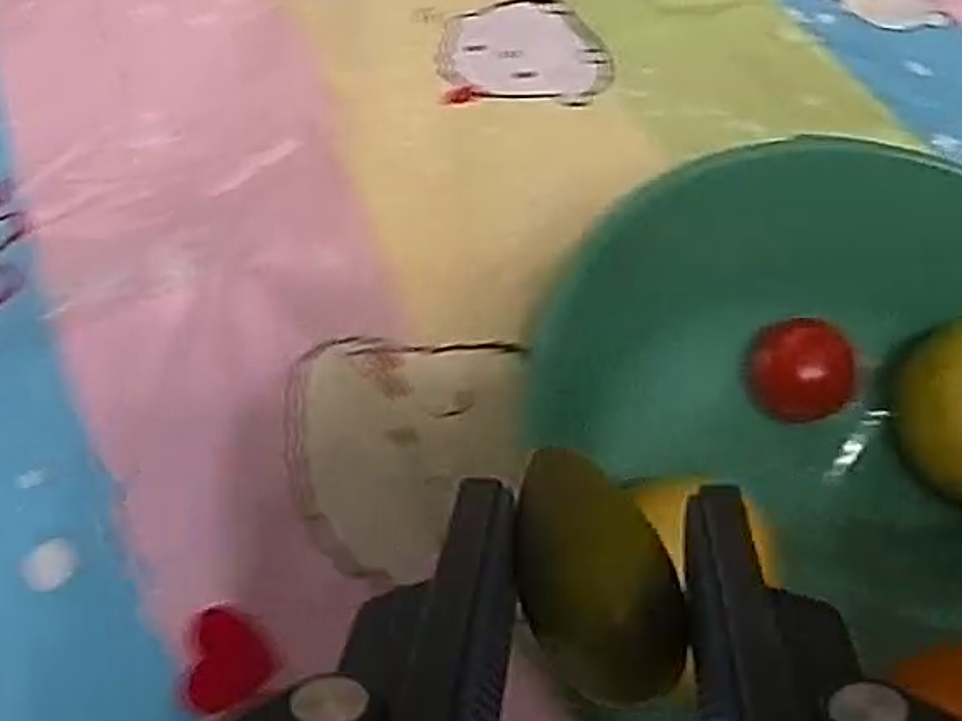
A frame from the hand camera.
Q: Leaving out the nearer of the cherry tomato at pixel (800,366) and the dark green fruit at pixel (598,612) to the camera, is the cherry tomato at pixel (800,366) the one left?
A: yes
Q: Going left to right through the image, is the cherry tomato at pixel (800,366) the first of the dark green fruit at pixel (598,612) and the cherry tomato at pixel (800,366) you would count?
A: no
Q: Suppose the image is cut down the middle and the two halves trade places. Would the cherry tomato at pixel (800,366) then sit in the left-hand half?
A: yes
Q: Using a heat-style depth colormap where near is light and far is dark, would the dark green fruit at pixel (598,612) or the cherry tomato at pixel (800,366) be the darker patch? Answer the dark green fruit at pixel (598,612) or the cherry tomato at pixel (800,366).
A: the cherry tomato
